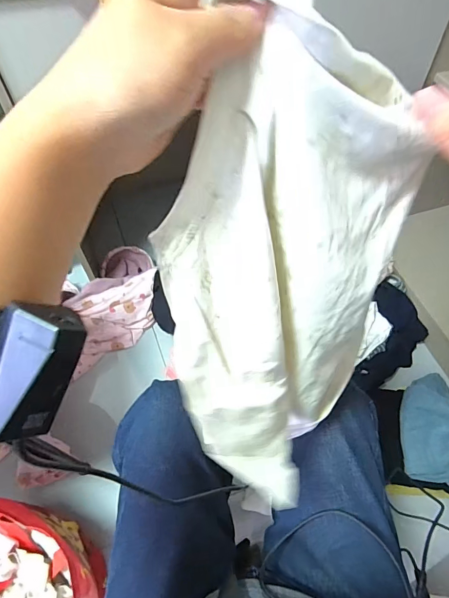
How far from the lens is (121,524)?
0.49 m

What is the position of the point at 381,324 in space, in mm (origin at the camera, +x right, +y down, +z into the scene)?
(483, 83, 1131)

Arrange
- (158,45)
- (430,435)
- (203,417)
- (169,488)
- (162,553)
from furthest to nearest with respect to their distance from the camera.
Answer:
(430,435) → (169,488) → (162,553) → (203,417) → (158,45)

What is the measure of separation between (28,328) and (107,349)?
1.03 metres

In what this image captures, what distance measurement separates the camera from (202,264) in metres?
0.28

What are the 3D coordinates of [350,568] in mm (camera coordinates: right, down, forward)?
(164, 351, 436)

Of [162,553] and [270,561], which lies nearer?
[162,553]

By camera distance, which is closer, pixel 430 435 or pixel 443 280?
pixel 430 435

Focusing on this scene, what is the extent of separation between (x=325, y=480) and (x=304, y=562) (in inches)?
4.49

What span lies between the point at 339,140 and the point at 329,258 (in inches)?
3.00

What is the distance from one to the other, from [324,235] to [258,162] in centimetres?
6.7

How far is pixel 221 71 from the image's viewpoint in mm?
226

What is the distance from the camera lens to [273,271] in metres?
0.28

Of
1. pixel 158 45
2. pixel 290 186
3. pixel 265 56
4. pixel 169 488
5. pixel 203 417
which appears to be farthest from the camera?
pixel 169 488

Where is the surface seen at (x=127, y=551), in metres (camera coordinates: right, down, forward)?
(-0.129, 0.334, 0.466)

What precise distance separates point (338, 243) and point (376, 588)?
1.450 ft

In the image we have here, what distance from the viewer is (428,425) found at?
2.857ft

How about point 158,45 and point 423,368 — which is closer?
point 158,45

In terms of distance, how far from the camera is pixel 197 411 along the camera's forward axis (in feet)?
0.96

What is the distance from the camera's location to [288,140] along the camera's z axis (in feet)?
0.78

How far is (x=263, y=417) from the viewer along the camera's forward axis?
0.33m

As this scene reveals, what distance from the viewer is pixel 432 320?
1.11 meters

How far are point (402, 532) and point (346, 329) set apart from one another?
755 millimetres
